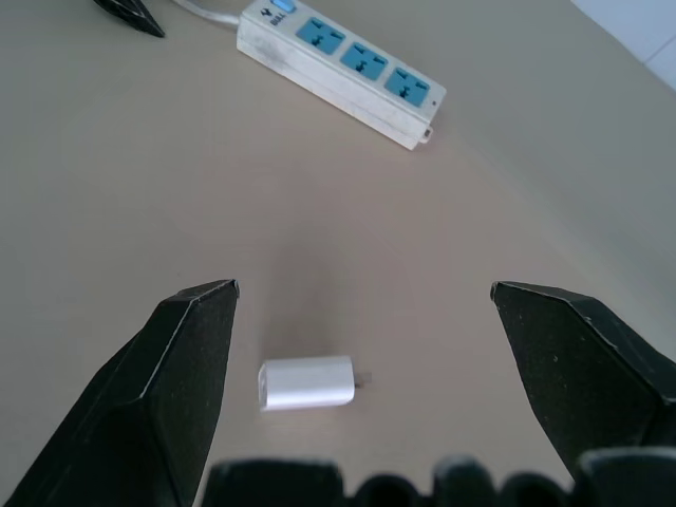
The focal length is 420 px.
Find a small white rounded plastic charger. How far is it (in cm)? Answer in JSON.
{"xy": [306, 382], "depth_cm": 21.4}
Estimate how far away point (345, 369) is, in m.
0.221
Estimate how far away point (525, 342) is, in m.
0.088
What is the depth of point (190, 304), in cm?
7.6
